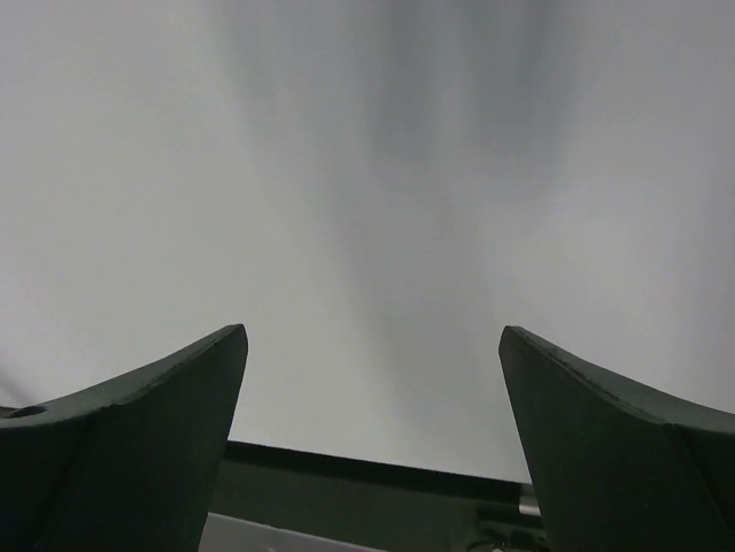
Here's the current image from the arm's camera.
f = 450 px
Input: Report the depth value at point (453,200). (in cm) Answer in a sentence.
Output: In camera coordinates, point (453,200) has a depth of 22.2 centimetres.
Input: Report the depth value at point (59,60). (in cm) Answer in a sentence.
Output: In camera coordinates, point (59,60) has a depth of 24.2 centimetres.
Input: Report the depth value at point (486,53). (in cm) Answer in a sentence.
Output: In camera coordinates, point (486,53) has a depth of 18.1 centimetres.
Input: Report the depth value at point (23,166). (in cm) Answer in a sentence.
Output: In camera coordinates, point (23,166) has a depth of 29.3 centimetres.
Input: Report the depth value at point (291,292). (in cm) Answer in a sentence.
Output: In camera coordinates, point (291,292) has a depth of 29.2 centimetres.
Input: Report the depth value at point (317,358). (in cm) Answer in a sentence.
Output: In camera coordinates, point (317,358) has a depth of 32.2 centimetres.
